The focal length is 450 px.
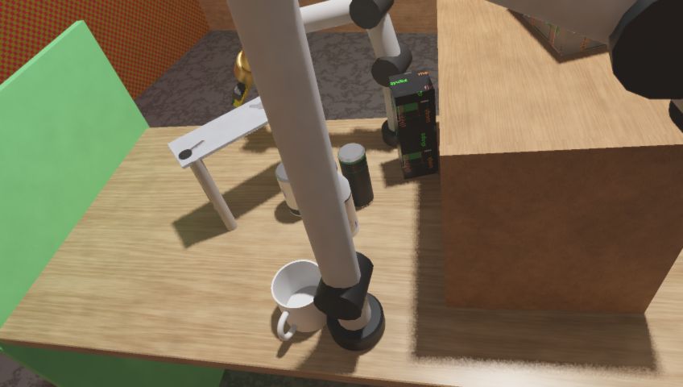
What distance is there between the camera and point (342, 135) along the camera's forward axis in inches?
43.18

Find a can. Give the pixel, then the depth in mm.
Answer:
(356,173), 851 mm

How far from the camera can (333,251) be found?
0.549 m

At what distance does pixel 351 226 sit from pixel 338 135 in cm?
32.7

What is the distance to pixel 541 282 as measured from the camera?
25.50 inches

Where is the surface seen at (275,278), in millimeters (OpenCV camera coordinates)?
(-110, 141, 739)

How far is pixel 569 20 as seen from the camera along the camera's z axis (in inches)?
10.77

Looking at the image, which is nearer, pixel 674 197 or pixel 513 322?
pixel 674 197

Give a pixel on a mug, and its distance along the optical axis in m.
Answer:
(296, 292), 0.804 m

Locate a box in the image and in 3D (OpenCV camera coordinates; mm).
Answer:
(415,122), at (140, -134, 849)

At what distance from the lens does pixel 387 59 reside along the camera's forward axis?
0.875 metres

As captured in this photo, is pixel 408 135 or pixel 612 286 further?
pixel 408 135

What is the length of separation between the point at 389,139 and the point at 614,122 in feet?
1.868

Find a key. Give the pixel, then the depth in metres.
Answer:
[188,151], 0.820 metres

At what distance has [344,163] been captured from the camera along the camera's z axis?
83.6 cm

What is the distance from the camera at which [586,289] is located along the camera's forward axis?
0.646 meters

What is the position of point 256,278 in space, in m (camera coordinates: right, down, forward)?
(-0.161, 0.161, 0.847)

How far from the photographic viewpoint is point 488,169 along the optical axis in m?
0.503

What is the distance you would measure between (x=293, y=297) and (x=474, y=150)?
44.9 centimetres

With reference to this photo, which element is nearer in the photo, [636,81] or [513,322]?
[636,81]

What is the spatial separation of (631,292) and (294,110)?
557mm
